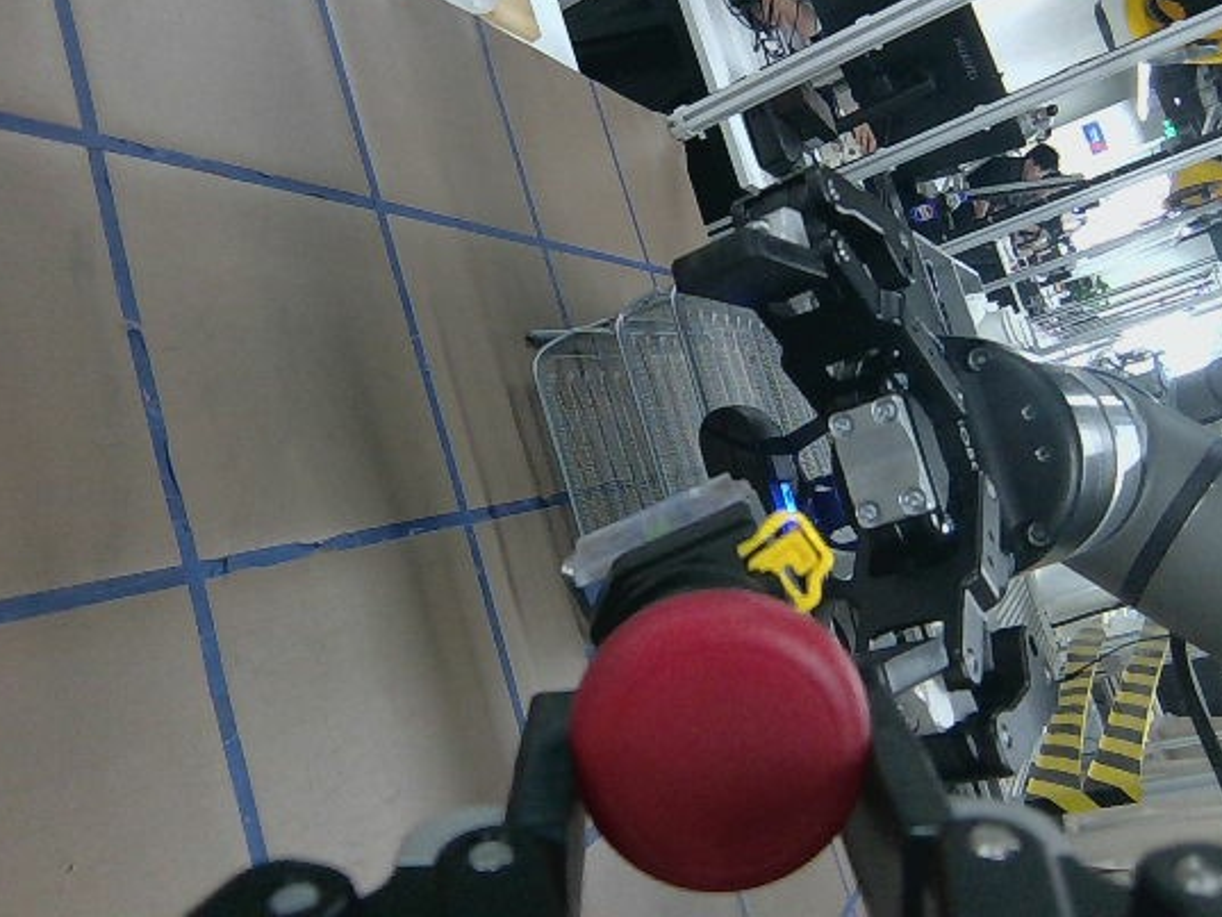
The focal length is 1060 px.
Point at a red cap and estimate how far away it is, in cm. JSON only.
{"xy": [722, 729], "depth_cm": 12.7}
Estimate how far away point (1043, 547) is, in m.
0.294
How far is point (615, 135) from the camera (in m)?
1.245
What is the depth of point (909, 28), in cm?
127.5
